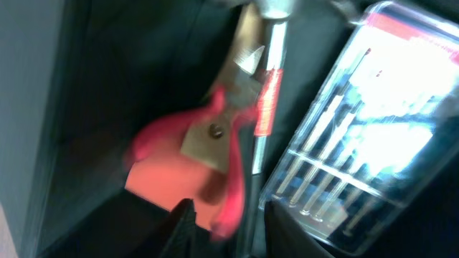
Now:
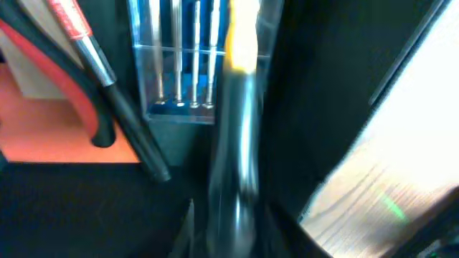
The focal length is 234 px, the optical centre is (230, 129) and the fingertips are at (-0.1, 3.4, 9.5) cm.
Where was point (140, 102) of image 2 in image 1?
[262, 190]
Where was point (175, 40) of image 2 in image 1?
[318, 155]
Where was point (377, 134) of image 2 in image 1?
out of view
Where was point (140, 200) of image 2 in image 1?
out of view
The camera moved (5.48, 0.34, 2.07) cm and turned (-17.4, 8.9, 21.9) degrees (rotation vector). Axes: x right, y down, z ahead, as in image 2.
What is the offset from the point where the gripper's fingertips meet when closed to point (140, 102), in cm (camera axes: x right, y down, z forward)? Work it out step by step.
In image 1: (262, 190)
Lens distortion: small
Corrected for the turn = (262, 190) rotated by (17.4, -8.9, -21.9) degrees = (232, 110)
Shift in x = 232 - 140 = 92 px
Pixels from centre = 232 - 230 = 2 px
Depth = (focal length · move right - pixels from centre · move ahead) / shift = (234 · 5.48 - 2 · 2.07) / 92 = (1282.32 - 4.14) / 92 = 1278.18 / 92 = 13.9 cm
Right of the camera = (x - centre x) · depth / focal length = (140 - 230) · 13.9 / 234 = -5.3 cm
Down from the camera = (y - centre y) · depth / focal length = (102 - 129) · 13.9 / 234 = -1.6 cm
From the fingertips = (right, down, depth) - fingertips = (-5.3, -1.6, 13.9) - (-0.1, 3.4, 9.5) = (-5.2, -5.0, 4.4) cm
Between the fingers? no
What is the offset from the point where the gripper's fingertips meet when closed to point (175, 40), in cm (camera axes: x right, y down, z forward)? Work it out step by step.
In image 1: (318, 155)
Lens distortion: small
Corrected for the turn = (318, 155) rotated by (17.4, -8.9, -21.9) degrees = (271, 57)
Shift in x = 271 - 175 = 96 px
Pixels from centre = 271 - 230 = 41 px
Depth = (focal length · move right - pixels from centre · move ahead) / shift = (234 · 5.48 - 41 · 2.07) / 96 = (1282.32 - 84.87) / 96 = 1197.45 / 96 = 12.5 cm
Right of the camera = (x - centre x) · depth / focal length = (175 - 230) · 12.5 / 234 = -2.9 cm
Down from the camera = (y - centre y) · depth / focal length = (40 - 129) · 12.5 / 234 = -4.8 cm
From the fingertips = (right, down, depth) - fingertips = (-2.9, -4.8, 12.5) - (-0.1, 3.4, 9.5) = (-2.8, -8.2, 3.0) cm
Between the fingers? no
